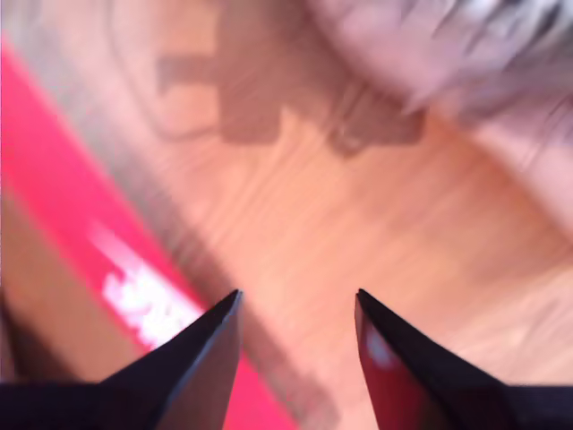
Input: Camera-to-spot at pixel (313, 300) range? Answer in a sentence.
Output: The picture puts the spot at pixel (313, 300) at a depth of 270 millimeters.
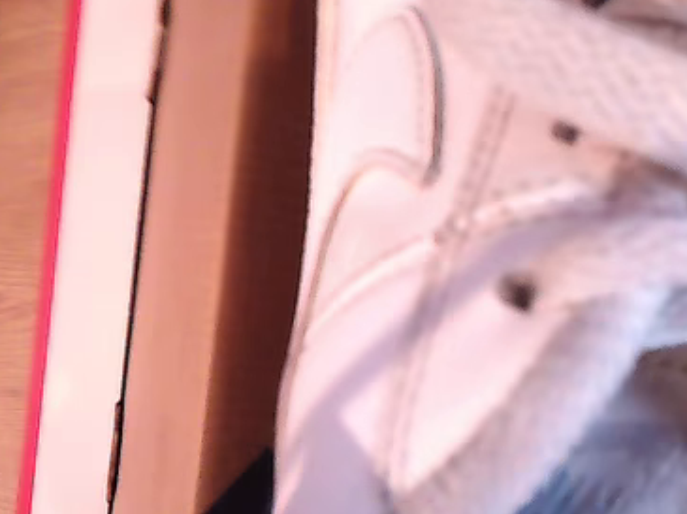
Input: Camera-to-spot at pixel (111, 356) range? Answer in a sentence.
Output: The picture puts the spot at pixel (111, 356) at a depth of 368 millimeters.
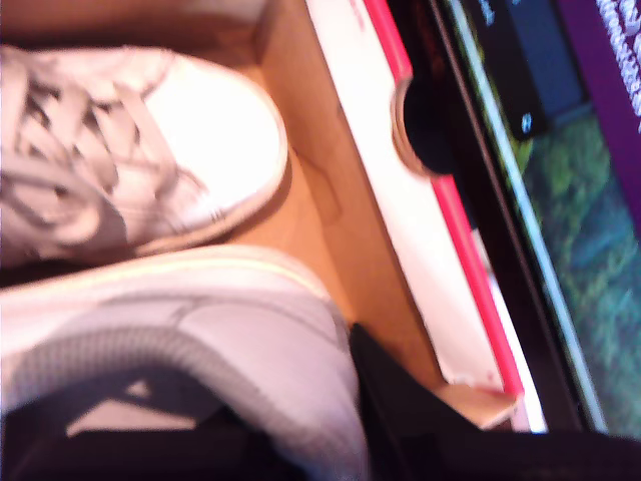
Input: Camera-to-spot at pixel (606, 424) range? Answer in a sentence.
Output: The picture puts the spot at pixel (606, 424) at a depth of 176 millimeters.
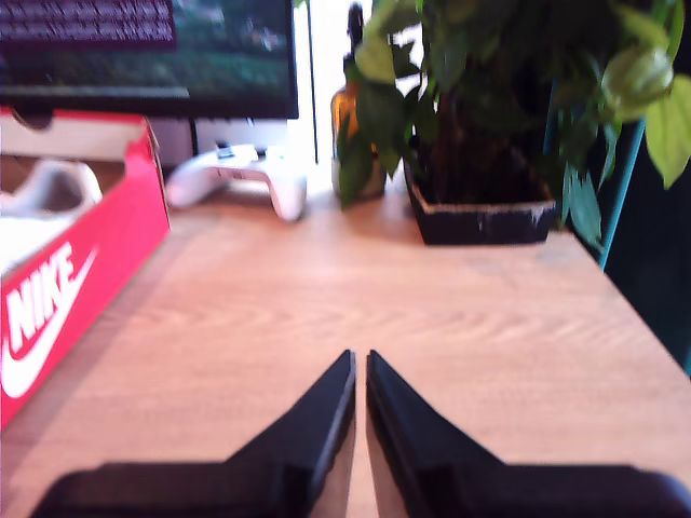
Input: Camera-to-spot at pixel (41, 485) range? Answer in a sentence.
Output: The picture puts the spot at pixel (41, 485) at a depth of 255 millimeters.
